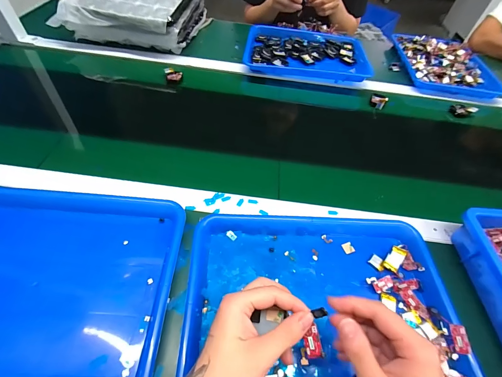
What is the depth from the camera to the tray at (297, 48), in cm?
76.6
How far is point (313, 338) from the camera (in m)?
0.24
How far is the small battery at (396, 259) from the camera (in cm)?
38.7
